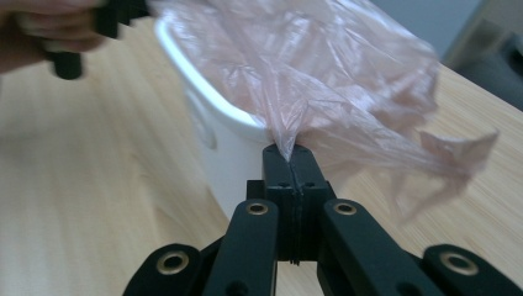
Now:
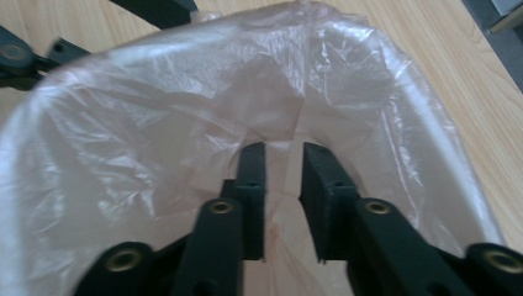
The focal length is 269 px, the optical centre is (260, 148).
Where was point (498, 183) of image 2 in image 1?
[475, 132]
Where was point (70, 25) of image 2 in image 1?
[126, 91]
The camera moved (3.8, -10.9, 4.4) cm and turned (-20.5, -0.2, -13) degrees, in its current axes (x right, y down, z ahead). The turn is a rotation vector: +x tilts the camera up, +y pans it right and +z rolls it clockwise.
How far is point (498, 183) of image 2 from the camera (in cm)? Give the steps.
In image 1: (475, 132)
Lens distortion: small
Corrected for the turn = (475, 132) rotated by (20.5, 0.2, 13) degrees = (498, 84)
Shift in y = 84 − 183 = -99 px
Pixels from centre = 84 − 148 = -64 px
Depth = (focal length × move down − pixels from centre × move ahead) ÷ shift = (269 × (-10.9) − (-64) × 4.4) ÷ (-99) = (-2932.1 − (-281.6)) ÷ (-99) = -2650.5 ÷ (-99) = 26.8 cm
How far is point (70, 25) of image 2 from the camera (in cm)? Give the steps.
In image 1: (126, 91)
Lens distortion: small
Corrected for the turn = (126, 91) rotated by (20.5, 0.2, 13) degrees = (134, -59)
Shift in y = -59 − 25 = -84 px
Pixels from centre = -59 − 148 = -207 px
Depth = (focal length × move down − pixels from centre × move ahead) ÷ shift = (269 × (-10.9) − (-207) × 4.4) ÷ (-84) = (-2932.1 − (-910.8)) ÷ (-84) = -2021.3 ÷ (-84) = 24.1 cm
